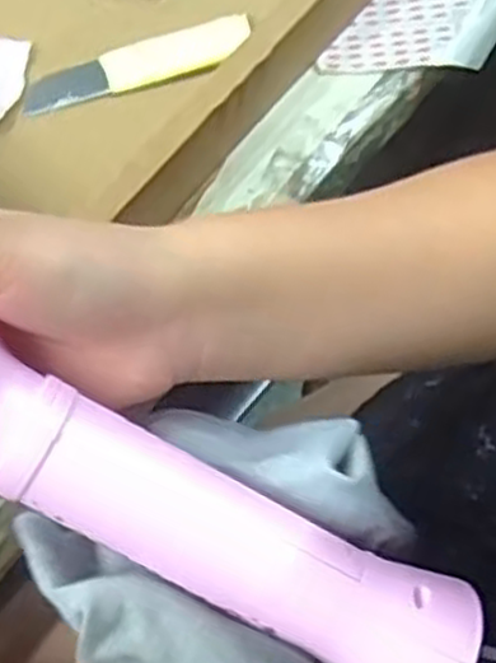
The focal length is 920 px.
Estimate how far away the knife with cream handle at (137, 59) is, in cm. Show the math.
Edges: (23, 102), (250, 33)
True span: about 10.5 cm
Span in pixels = sqrt((250 - 23)^2 + (102 - 33)^2) = 237 px
Distance = focal length * true span / span in pixels = 920 * 10.5 / 237 = 40.8 cm
